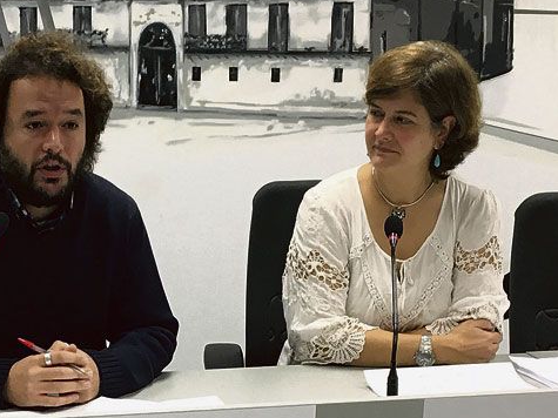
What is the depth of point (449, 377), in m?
1.610
